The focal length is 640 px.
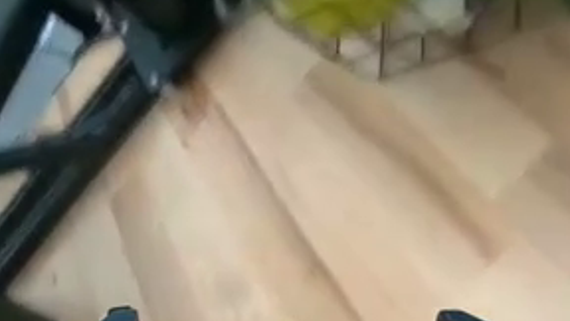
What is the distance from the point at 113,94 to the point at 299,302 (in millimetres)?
320

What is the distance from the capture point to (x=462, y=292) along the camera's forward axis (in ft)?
1.061

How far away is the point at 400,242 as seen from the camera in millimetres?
359

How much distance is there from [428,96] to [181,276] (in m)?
0.215

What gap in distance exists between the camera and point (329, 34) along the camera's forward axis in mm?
357

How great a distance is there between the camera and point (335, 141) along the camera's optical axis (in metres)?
0.424

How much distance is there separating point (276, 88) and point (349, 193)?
0.123 m

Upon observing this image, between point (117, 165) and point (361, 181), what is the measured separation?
0.278 meters

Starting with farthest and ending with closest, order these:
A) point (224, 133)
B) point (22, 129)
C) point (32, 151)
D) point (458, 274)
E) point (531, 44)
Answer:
point (22, 129)
point (32, 151)
point (224, 133)
point (531, 44)
point (458, 274)

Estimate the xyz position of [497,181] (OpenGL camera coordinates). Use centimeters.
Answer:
(10.9, -1.2, -33.8)

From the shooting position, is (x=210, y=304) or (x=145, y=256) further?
(x=145, y=256)

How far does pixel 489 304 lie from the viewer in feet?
1.024

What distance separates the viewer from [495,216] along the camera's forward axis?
330 millimetres

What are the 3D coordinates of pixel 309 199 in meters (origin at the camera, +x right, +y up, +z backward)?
(0.015, -0.026, -0.416)

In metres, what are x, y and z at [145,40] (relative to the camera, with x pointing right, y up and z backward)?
(-0.124, 0.105, -0.572)

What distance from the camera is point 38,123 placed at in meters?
0.733

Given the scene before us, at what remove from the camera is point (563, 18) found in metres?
0.357

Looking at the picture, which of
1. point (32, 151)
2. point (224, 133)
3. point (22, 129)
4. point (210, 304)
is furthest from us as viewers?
point (22, 129)

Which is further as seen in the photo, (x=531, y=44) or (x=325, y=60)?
(x=325, y=60)

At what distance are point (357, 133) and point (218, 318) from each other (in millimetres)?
152

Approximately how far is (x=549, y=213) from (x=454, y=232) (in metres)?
0.048

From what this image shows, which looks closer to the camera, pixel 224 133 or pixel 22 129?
pixel 224 133

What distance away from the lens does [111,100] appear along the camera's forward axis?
1.985 feet
